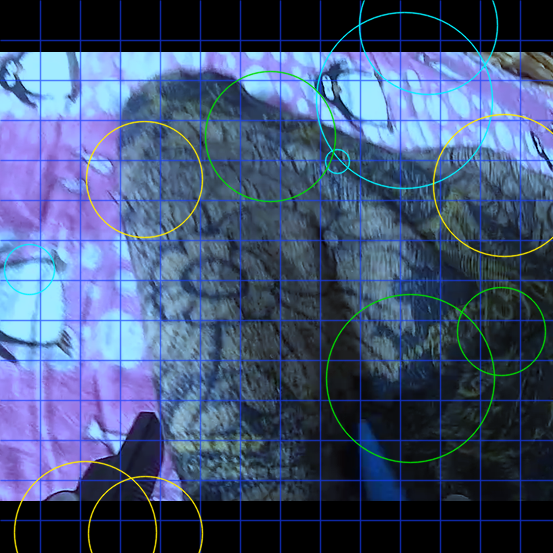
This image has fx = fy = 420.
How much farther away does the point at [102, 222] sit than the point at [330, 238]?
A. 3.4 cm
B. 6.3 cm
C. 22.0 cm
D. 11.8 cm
A
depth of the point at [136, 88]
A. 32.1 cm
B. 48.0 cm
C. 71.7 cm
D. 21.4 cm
D
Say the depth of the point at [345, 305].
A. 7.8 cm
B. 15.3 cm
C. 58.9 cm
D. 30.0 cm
B
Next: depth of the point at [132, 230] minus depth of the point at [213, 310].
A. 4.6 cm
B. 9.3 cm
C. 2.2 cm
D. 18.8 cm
C
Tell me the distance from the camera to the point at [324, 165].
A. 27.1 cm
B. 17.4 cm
B
